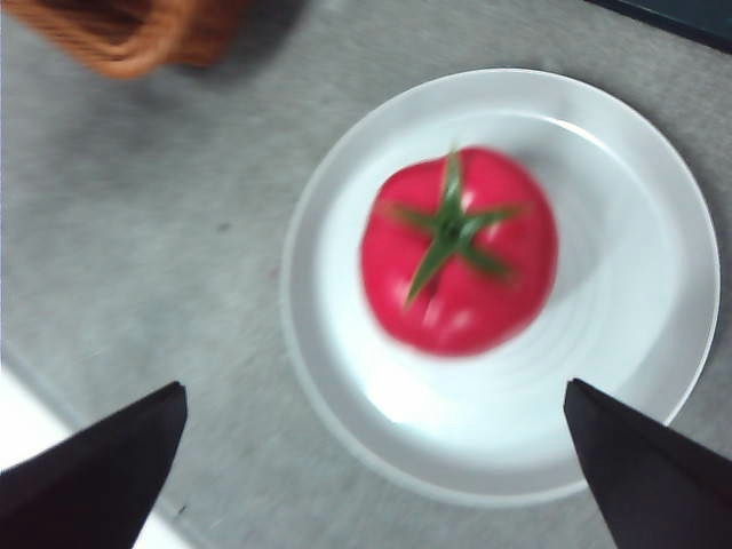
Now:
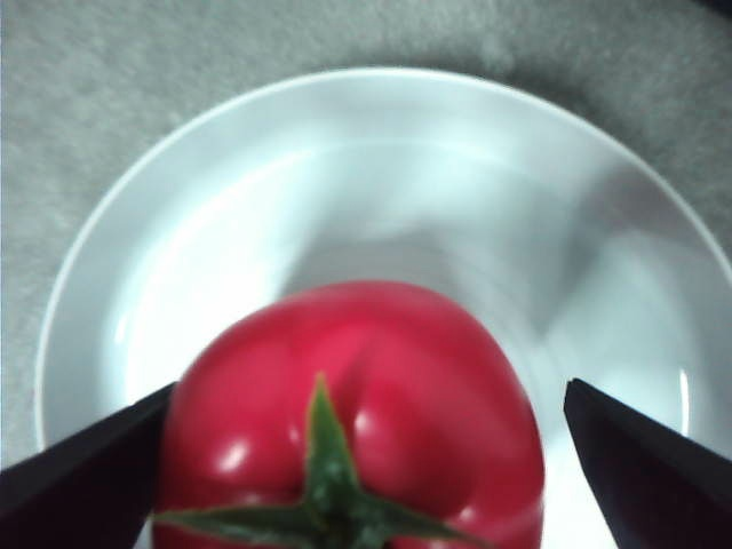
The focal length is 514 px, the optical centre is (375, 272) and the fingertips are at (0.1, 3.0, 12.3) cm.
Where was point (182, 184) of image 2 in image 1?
[374, 141]
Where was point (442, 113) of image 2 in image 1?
[517, 92]
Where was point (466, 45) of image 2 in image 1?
[533, 63]
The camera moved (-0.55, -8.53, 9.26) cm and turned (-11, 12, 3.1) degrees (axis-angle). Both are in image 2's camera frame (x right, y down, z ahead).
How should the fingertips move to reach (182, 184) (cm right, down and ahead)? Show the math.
Same point in image 1: (374, 141)
Lens distortion: small
Without the rotation = (374, 141) rotated by (11, -12, -3.1) degrees = (250, 27)
Parallax in y = 27 - 184 = -157 px
Pixels from centre = 27 - 272 = -245 px
Depth = (focal length * move down - pixels from centre * move ahead) / parallax = (514 * (-8.53) - (-245) * 9.26) / (-157) = (-4384.42 - (-2268.7)) / (-157) = -2115.72 / (-157) = 13.5 cm
Right of the camera = (x - centre x) * depth / focal length = (182 - 375) * 13.5 / 514 = -5.1 cm
Down from the camera = (y - centre y) * depth / focal length = (184 - 272) * 13.5 / 514 = -2.3 cm
Offset = (right, down, depth) - fingertips = (-5.1, -2.3, 13.5) - (0.1, 3.0, 12.3) = (-5.2, -5.3, 1.2) cm
Would closing now pinch that exact spot? no
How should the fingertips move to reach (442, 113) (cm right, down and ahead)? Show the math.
Same point in image 1: (517, 92)
Lens distortion: small
Without the rotation = (517, 92) rotated by (11, -12, -3.1) degrees = (400, -25)
Parallax in y = -25 - 113 = -138 px
Pixels from centre = -25 - 272 = -297 px
Depth = (focal length * move down - pixels from centre * move ahead) / parallax = (514 * (-8.53) - (-297) * 9.26) / (-138) = (-4384.42 - (-2750.22)) / (-138) = -1634.2 / (-138) = 11.8 cm
Right of the camera = (x - centre x) * depth / focal length = (442 - 375) * 11.8 / 514 = 1.5 cm
Down from the camera = (y - centre y) * depth / focal length = (113 - 272) * 11.8 / 514 = -3.7 cm
Offset = (right, down, depth) - fingertips = (1.5, -3.7, 11.8) - (0.1, 3.0, 12.3) = (1.4, -6.7, -0.5) cm
Would closing now pinch that exact spot? no
